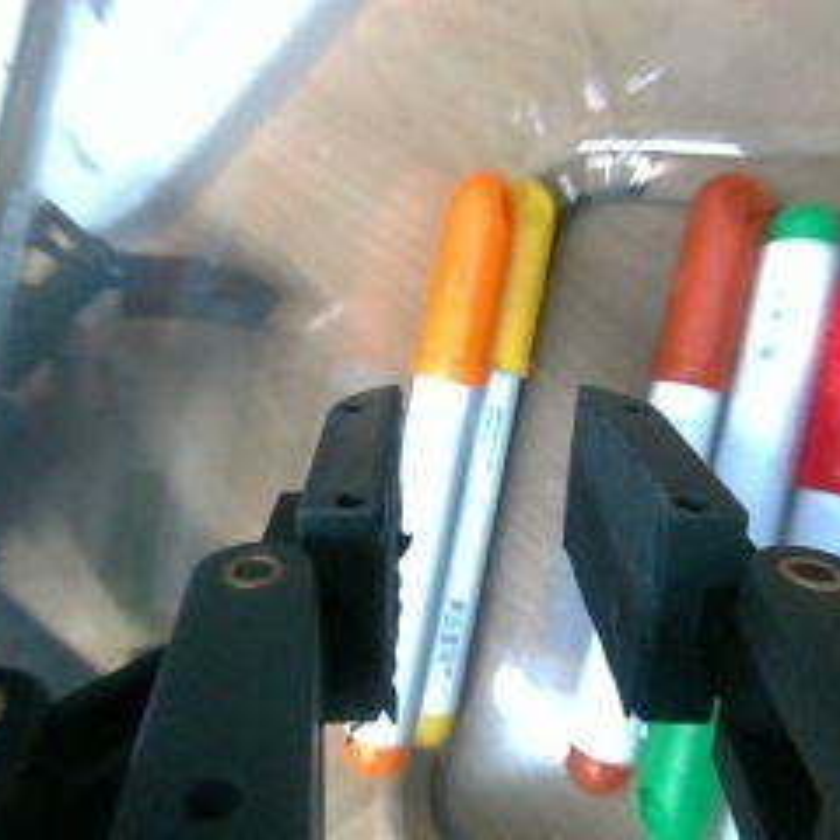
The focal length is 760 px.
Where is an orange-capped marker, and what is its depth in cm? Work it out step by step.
Position in the image: (467, 281)
Edges: (378, 774), (485, 174)
Size in the image = sqrt((485 - 378)^2 + (774 - 174)^2) = 609 px
True size: about 13.5 cm
Depth = focal length * true size / size in the image = 760 * 13.5 / 609 = 16.8 cm
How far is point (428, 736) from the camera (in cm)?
17.8
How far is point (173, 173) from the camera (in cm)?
24.5
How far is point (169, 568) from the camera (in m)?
0.232
